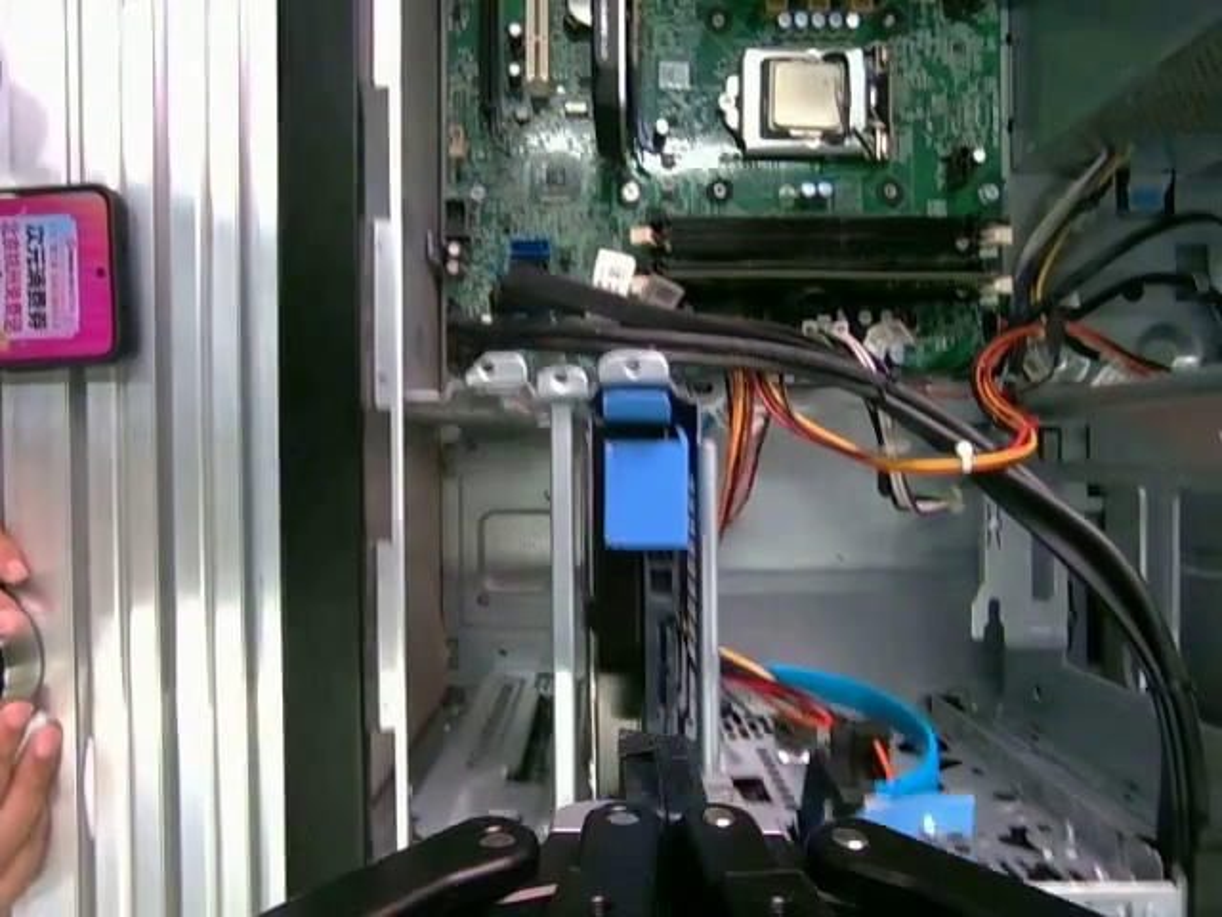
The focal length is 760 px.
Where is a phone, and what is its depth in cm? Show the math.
Pixel: (62, 234)
Opposite edges: (64, 188), (64, 365)
Apparent span = 365 − 188 = 177 px
Actual span ≈ 7.9 cm
Depth = focal length × actual span ÷ apparent span = 760 × 7.9 ÷ 177 = 33.9 cm
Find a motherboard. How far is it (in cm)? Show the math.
Pixel: (766, 151)
Opposite edges: (447, 174), (1005, 174)
Apparent span = 1005 − 447 = 558 px
Actual span ≈ 24.4 cm
Depth = focal length × actual span ÷ apparent span = 760 × 24.4 ÷ 558 = 33.2 cm
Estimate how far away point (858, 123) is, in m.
0.322
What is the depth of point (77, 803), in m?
0.346
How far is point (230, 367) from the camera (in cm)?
34.5
